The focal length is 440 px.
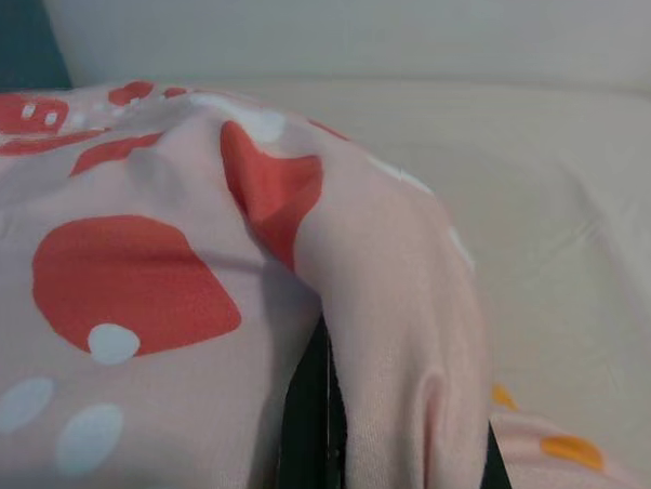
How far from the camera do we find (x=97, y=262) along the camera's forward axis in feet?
0.35

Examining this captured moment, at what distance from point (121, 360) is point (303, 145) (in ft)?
0.26

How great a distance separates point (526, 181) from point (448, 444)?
0.53 metres

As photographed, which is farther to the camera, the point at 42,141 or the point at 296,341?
the point at 42,141

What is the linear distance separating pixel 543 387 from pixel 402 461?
0.912 ft

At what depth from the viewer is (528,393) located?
0.29 meters

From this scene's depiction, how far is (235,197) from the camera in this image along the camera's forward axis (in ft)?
0.40

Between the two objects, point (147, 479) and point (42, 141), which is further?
point (42, 141)

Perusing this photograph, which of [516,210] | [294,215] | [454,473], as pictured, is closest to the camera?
[454,473]

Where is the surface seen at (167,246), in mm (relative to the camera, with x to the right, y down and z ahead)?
(-39, 0, 110)

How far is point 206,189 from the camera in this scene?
0.12 metres

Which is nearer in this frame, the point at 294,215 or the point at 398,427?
the point at 398,427

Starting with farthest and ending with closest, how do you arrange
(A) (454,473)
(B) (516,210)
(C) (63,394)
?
1. (B) (516,210)
2. (C) (63,394)
3. (A) (454,473)

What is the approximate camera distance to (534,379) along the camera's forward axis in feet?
0.99

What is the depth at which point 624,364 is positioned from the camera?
0.33 m

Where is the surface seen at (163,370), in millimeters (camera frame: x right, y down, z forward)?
(-32, 25, 88)

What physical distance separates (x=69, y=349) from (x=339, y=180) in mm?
70

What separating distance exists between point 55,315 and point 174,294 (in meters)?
0.03

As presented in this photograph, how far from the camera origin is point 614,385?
12.06 inches

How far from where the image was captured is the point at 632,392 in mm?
304

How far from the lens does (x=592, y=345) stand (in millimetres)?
336

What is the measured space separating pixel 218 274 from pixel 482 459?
0.229 ft

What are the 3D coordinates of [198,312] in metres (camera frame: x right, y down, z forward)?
(-0.028, 0.015, 0.099)
